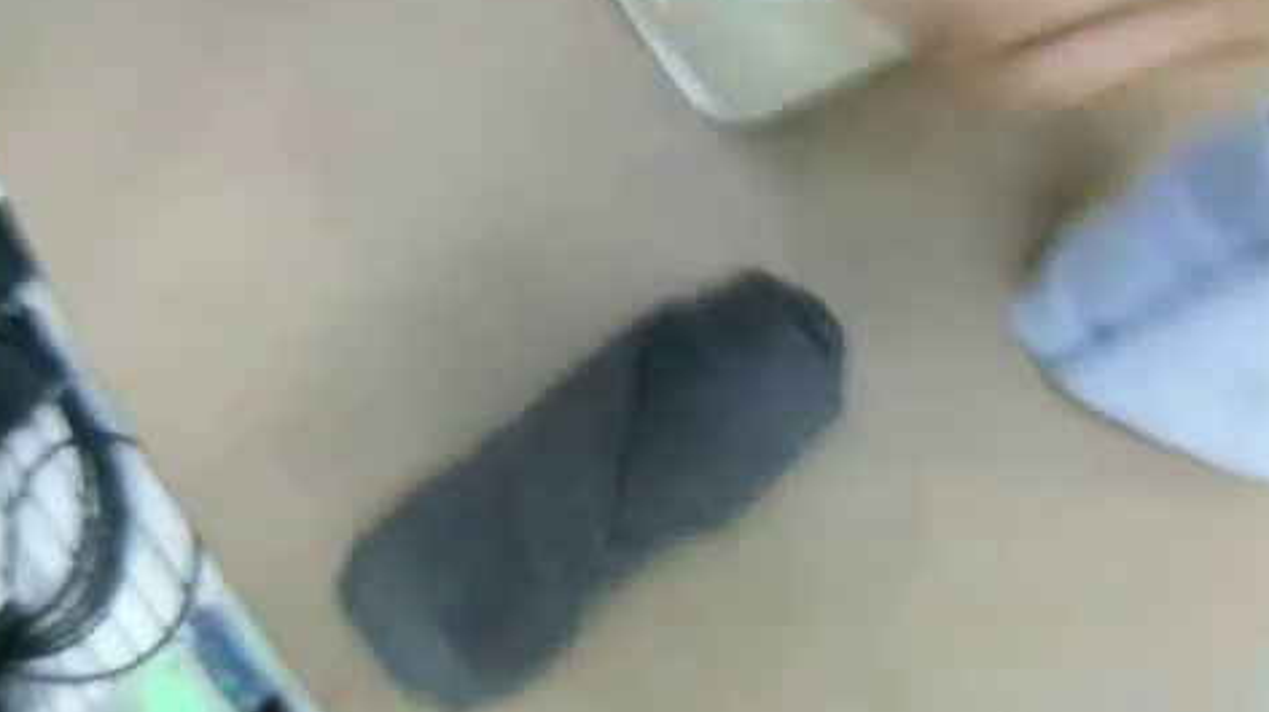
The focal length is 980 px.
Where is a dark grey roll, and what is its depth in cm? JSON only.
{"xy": [681, 420], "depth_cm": 32.9}
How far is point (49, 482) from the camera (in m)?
0.502
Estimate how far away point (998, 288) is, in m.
0.410
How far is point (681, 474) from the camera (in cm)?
33.3
